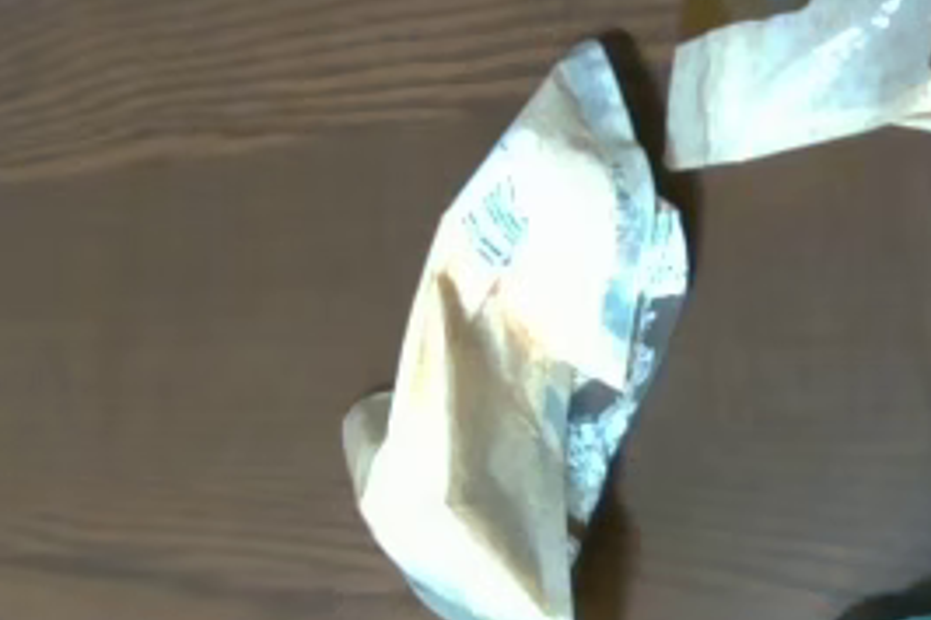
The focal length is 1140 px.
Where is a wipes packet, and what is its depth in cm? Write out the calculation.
Pixel: (547, 306)
Endpoints: (412, 320), (650, 378)
Size in pixels = √((650 - 412)² + (378 - 320)²) = 245 px
True size ≈ 8.7 cm
Depth = focal length × true size / size in pixels = 1140 × 8.7 / 245 = 40.5 cm
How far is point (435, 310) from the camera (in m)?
0.380
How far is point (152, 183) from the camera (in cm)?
52.3
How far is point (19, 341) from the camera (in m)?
0.561
